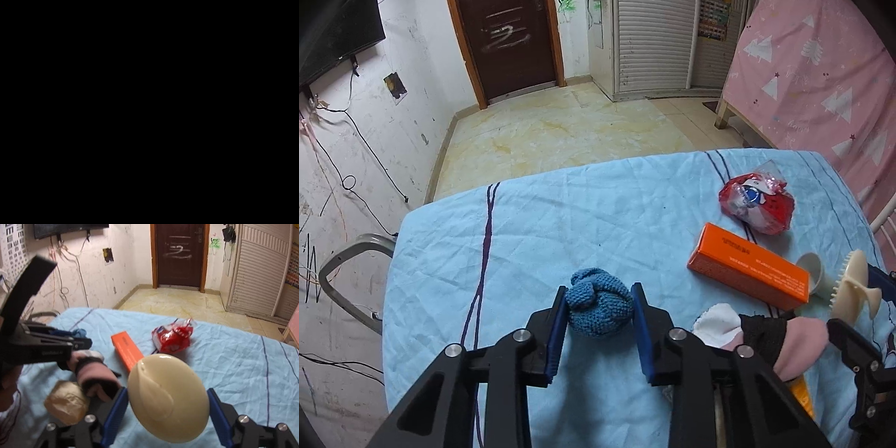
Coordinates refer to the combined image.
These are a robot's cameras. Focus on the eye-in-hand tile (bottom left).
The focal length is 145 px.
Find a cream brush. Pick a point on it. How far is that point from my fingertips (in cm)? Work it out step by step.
Where the fingertips would meet: pixel (168, 395), depth: about 12.9 cm
Cream brush: pixel (168, 398), depth: about 9.1 cm
Ahead = object depth - fingertip depth = 9.1 - 12.9 = -3.8 cm
Right of the fingertips: about 0.0 cm
Down from the fingertips: about -0.9 cm
Distance = sqrt(ahead^2 + right^2 + down^2) = sqrt((-3.8)^2 + 0.0^2 + (-0.9)^2) = 3.9 cm
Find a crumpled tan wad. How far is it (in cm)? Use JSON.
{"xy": [67, 406], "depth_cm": 10.8}
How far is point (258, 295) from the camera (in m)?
1.481
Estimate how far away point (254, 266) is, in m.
1.223
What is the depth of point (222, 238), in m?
1.469
